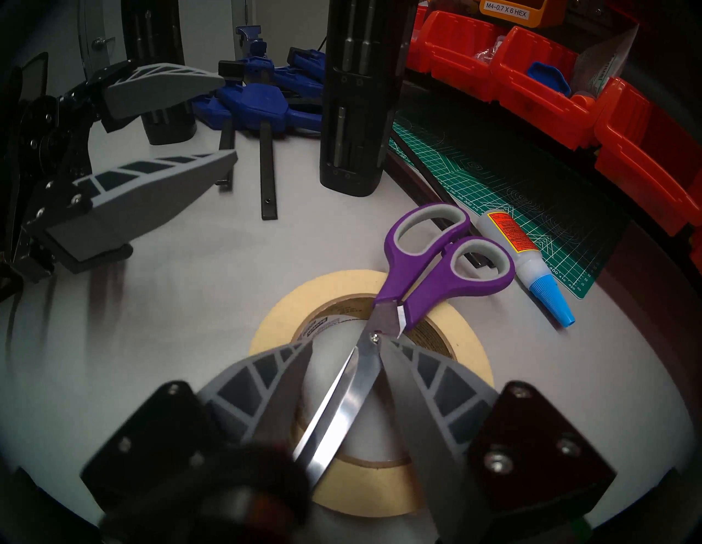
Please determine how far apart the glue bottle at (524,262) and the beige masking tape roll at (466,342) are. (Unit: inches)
About 3.9 inches apart.
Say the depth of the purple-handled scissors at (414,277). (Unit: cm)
Its depth is about 14.1 centimeters.
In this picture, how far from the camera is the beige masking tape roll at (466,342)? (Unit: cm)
The camera is 13.0 centimeters from the beige masking tape roll at (466,342).
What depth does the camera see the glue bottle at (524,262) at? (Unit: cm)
The depth is 18.6 centimeters.
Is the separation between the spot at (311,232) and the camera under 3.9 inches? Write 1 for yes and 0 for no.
0
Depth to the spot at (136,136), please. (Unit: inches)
Depth: 11.8 inches.
